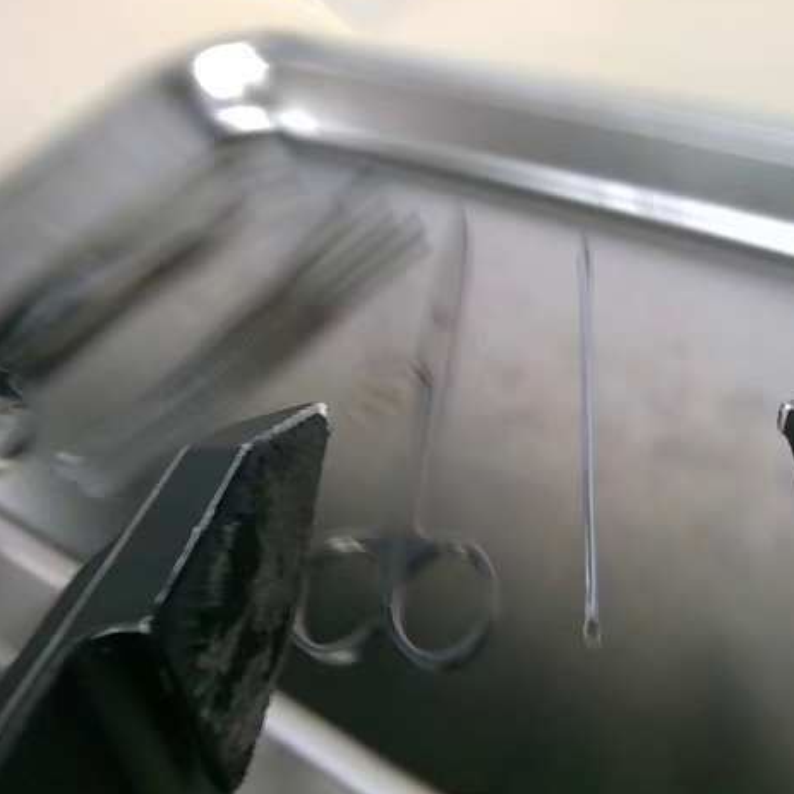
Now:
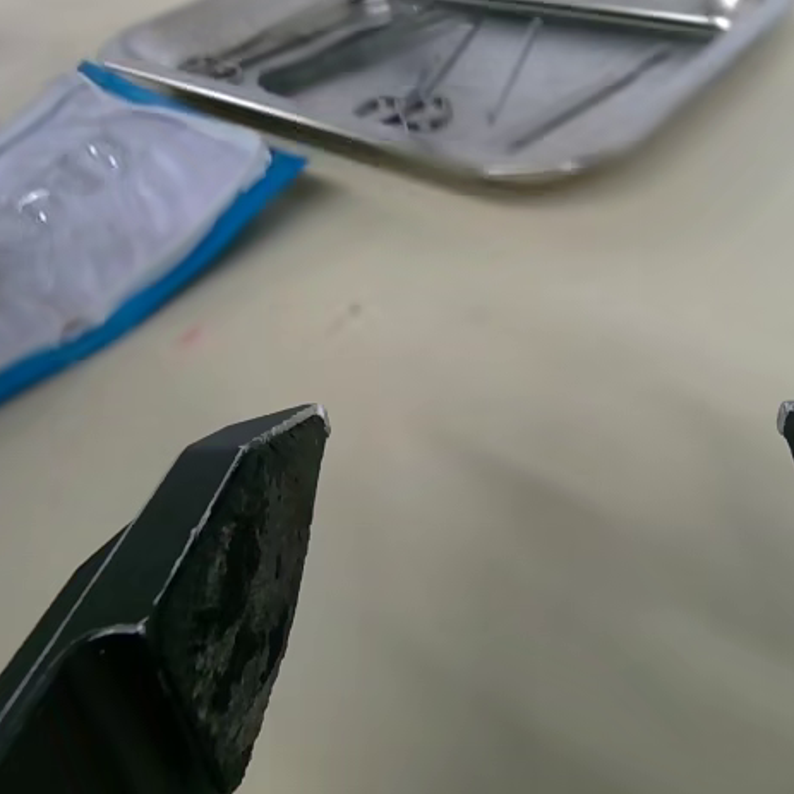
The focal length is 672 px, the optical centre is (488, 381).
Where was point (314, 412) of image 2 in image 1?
on the gripper
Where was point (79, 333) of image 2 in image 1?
out of view
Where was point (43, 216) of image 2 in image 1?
out of view
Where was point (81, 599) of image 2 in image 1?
on the gripper
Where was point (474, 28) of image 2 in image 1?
[453, 199]
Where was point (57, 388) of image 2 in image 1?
out of view
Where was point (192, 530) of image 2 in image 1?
on the gripper
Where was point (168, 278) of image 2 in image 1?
out of view
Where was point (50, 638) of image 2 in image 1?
on the gripper
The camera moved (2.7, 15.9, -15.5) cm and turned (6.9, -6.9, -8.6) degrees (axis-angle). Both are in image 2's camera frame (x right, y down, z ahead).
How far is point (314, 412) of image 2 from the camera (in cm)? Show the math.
In image 1: it moves with the camera, so can't triangulate
Depth ≈ 9.8 cm
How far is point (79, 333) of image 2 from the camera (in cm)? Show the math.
In image 1: out of view, so can't triangulate
Depth ≈ 22.9 cm
